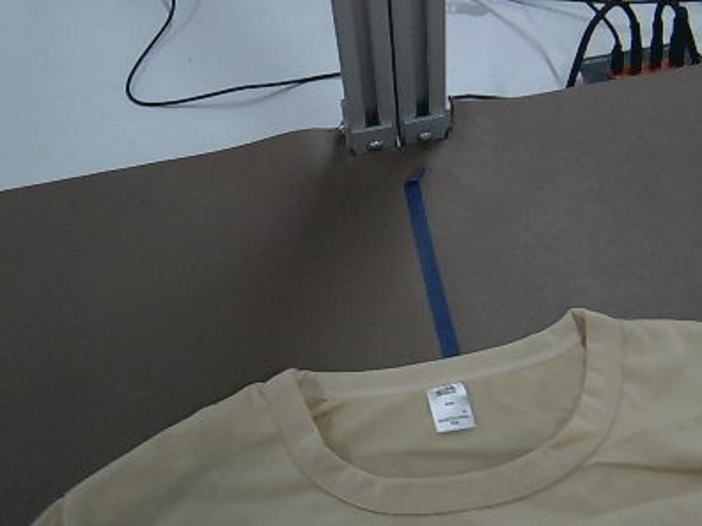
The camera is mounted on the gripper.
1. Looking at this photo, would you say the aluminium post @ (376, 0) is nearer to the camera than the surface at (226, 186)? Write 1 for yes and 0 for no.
1
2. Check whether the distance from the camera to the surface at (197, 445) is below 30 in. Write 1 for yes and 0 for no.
1
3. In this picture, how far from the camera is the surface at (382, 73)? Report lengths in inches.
Roughly 19 in.
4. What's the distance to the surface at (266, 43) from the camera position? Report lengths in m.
Roughly 0.77 m.
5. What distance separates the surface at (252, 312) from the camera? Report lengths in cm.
Roughly 48 cm.
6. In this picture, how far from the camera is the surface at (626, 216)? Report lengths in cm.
Roughly 49 cm.
